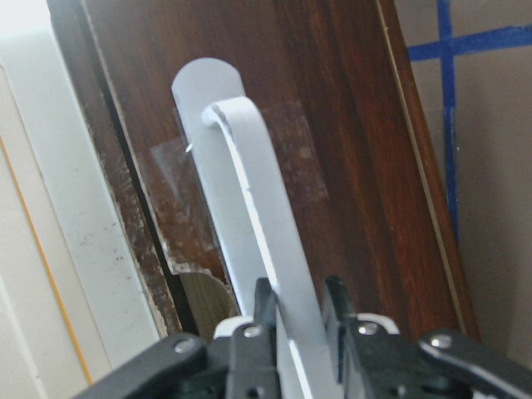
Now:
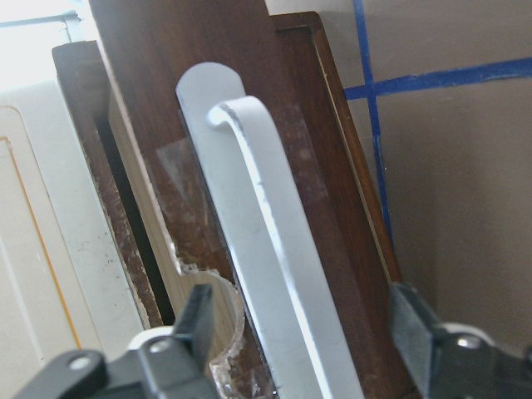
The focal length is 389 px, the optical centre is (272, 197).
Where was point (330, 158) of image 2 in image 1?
[388, 134]
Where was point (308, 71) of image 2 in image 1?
[365, 24]
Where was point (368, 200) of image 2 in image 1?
[431, 187]
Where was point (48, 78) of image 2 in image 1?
[40, 27]
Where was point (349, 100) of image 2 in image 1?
[414, 62]
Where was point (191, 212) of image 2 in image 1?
moved
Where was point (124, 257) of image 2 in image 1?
[136, 254]
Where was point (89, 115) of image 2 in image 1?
[92, 73]
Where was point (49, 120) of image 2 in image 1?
[41, 79]
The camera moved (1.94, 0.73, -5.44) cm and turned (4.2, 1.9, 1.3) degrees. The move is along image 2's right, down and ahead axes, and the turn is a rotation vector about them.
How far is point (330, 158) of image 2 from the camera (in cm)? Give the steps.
In image 1: (388, 134)
Lens distortion: small
Corrected for the turn = (388, 134) rotated by (-4.2, -1.9, -1.3) degrees = (372, 161)
Shift in x = 372 - 330 = 42 px
Pixels from centre = 372 - 272 = 100 px
Depth = (focal length · move right - pixels from centre · move ahead) / shift = (389 · 1.94 - 100 · (-5.44)) / 42 = (754.66 - (-544)) / 42 = 1298.66 / 42 = 30.9 cm
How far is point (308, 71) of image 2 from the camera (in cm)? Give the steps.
In image 1: (365, 24)
Lens distortion: small
Corrected for the turn = (365, 24) rotated by (-4.2, -1.9, -1.3) degrees = (345, 56)
Shift in x = 345 - 308 = 37 px
Pixels from centre = 345 - 272 = 73 px
Depth = (focal length · move right - pixels from centre · move ahead) / shift = (389 · 1.94 - 73 · (-5.44)) / 37 = (754.66 - (-397.12)) / 37 = 1151.78 / 37 = 31.1 cm
